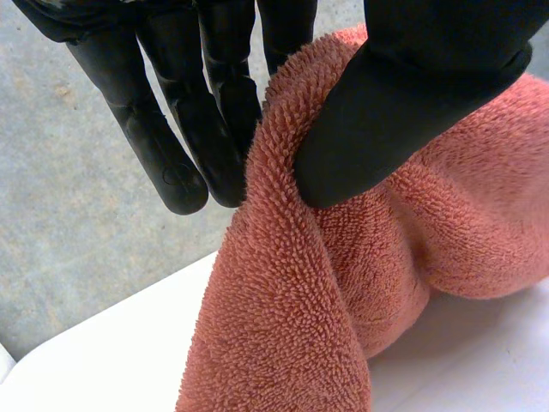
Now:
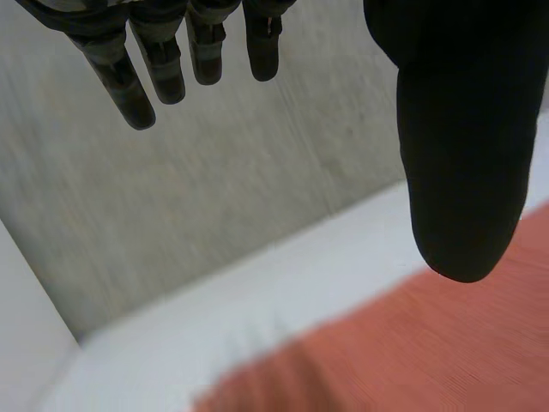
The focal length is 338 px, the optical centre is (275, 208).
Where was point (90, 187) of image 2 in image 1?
[20, 206]
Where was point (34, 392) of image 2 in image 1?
out of view
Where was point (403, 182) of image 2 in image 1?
hidden
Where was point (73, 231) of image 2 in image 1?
[4, 250]
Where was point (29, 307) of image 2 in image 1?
out of view
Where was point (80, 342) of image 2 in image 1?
[17, 359]
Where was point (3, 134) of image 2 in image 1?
out of view
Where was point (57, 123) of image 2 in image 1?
out of view
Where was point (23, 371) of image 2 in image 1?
out of view
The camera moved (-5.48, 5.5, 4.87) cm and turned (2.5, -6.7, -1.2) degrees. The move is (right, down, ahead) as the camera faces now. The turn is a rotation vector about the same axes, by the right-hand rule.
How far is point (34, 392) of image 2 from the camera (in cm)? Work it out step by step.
Match in image 1: out of view, so can't triangulate
Depth ≈ 47.2 cm
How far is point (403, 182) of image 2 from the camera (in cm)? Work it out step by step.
Match in image 1: hidden, so can't triangulate
Depth ≈ 74.0 cm
